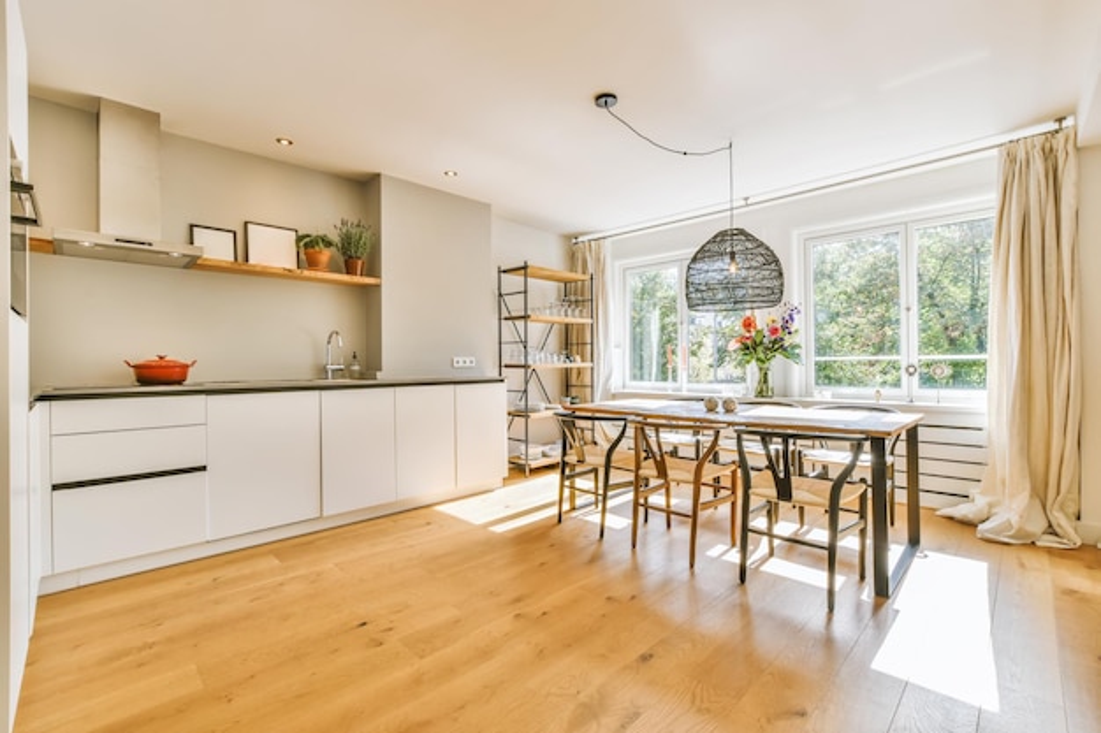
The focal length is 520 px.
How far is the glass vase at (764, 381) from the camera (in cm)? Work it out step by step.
Edges: (764, 364), (764, 398)
Real size: about 28.9 cm
Size in pixels = 398 - 364 = 34 px
Depth = focal length * real size / size in pixels = 520 * 28.9 / 34 = 442.0 cm
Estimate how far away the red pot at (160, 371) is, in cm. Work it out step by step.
Edges: (124, 363), (196, 362)
Real size: about 40.5 cm
Size in pixels = sqrt((196 - 124)^2 + (363 - 362)^2) = 72 px
Depth = focal length * real size / size in pixels = 520 * 40.5 / 72 = 292.5 cm
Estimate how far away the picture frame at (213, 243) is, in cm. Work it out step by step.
Edges: (189, 239), (237, 245)
Real size: about 31.7 cm
Size in pixels = sqrt((237 - 189)^2 + (245 - 239)^2) = 48 px
Depth = focal length * real size / size in pixels = 520 * 31.7 / 48 = 343.4 cm
